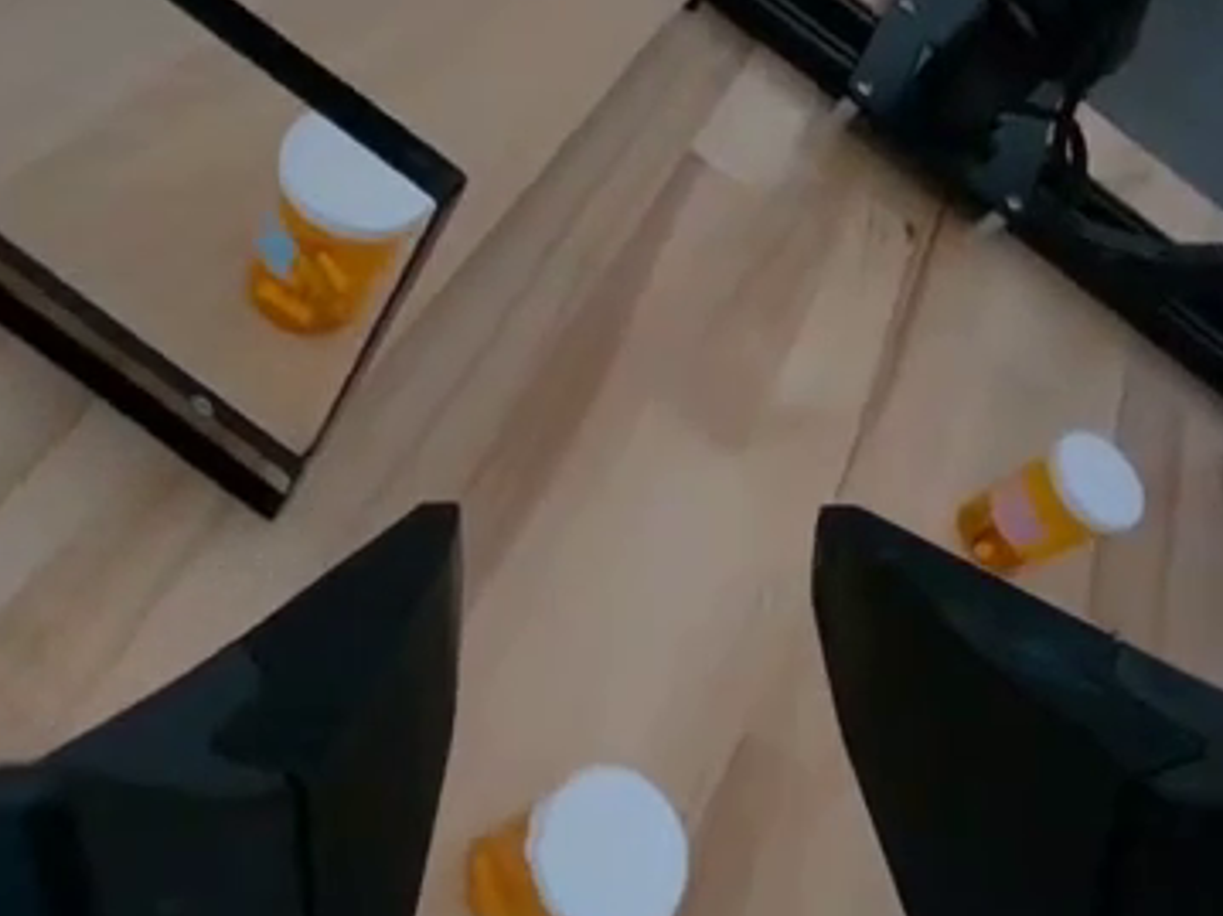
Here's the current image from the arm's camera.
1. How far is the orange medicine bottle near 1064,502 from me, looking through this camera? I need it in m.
About 0.458 meters.
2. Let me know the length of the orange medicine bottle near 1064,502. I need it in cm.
Approximately 7.5 centimeters.
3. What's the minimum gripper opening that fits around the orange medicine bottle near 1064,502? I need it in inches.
Maybe 1.6 inches.
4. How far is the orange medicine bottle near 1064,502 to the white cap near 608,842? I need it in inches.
Best guess: 10.5 inches.
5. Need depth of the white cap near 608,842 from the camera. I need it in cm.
That's 29.8 centimeters.
